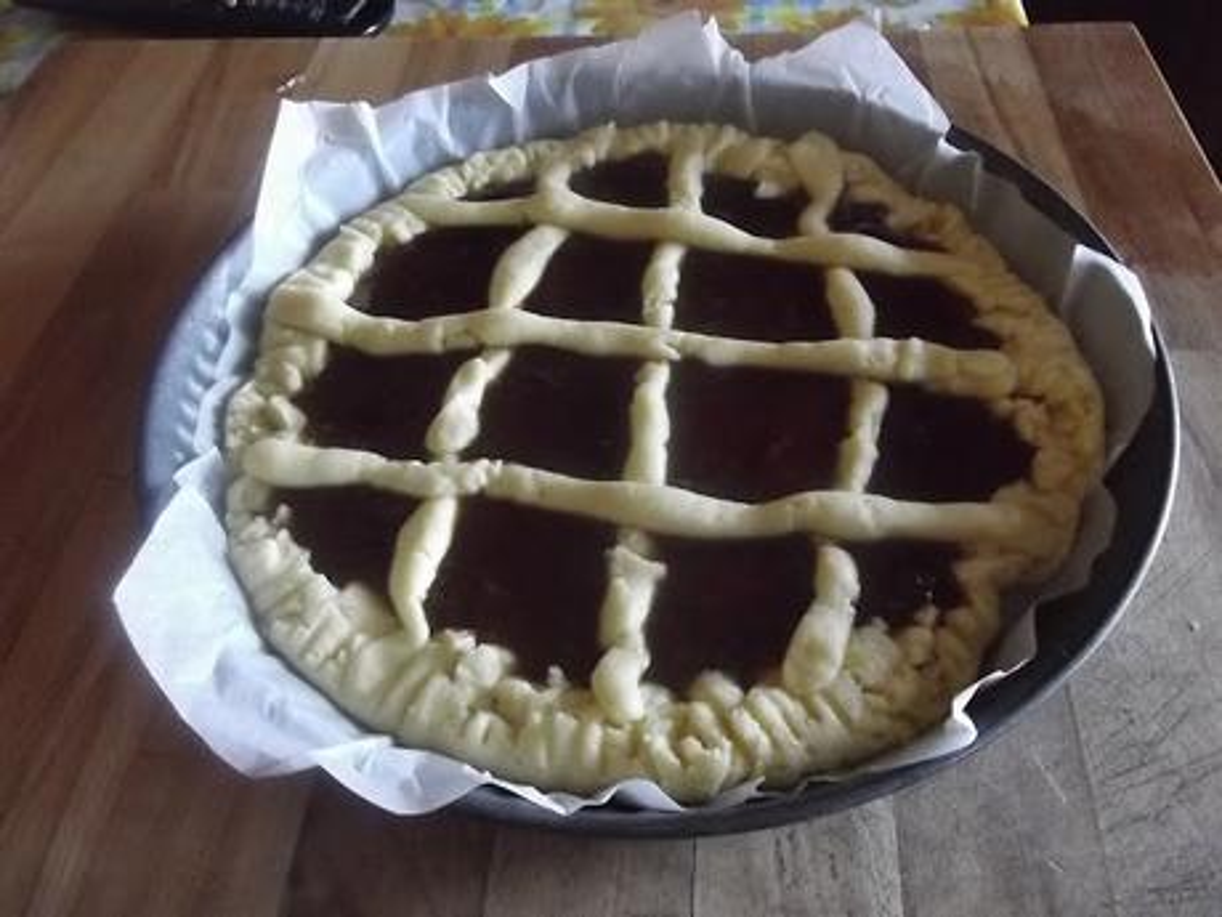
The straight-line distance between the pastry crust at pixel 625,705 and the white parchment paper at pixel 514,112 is 260 mm.
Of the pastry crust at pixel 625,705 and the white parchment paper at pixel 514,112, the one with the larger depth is the white parchment paper.
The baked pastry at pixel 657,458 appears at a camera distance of 601 mm.
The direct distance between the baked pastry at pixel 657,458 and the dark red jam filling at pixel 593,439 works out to 24 mm.
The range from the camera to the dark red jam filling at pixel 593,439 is 614 mm.
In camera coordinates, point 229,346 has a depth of 656 mm.
